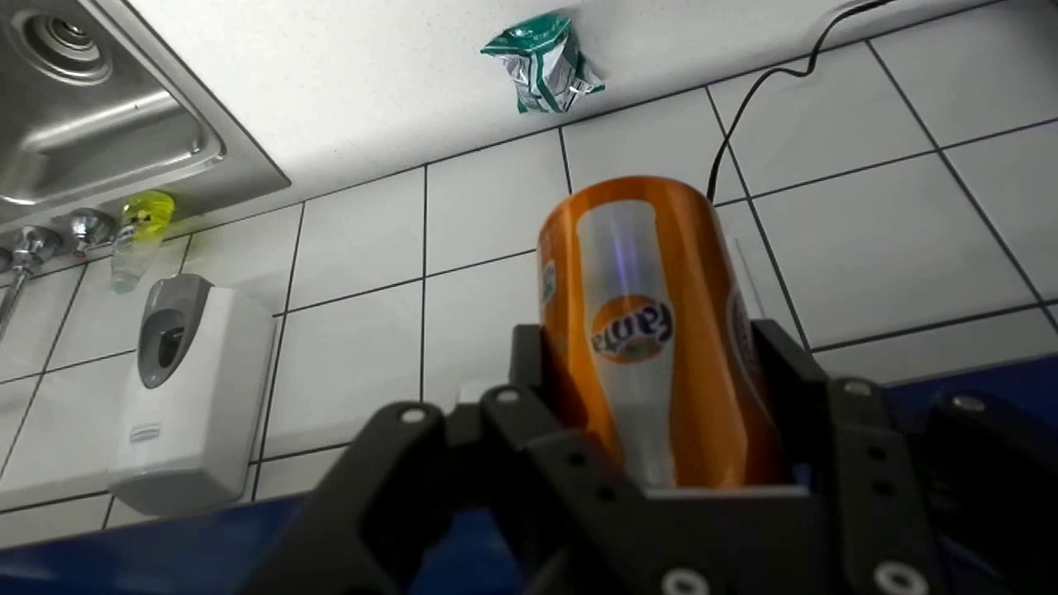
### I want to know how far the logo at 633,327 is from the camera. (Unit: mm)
138

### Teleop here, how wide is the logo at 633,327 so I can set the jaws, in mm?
19

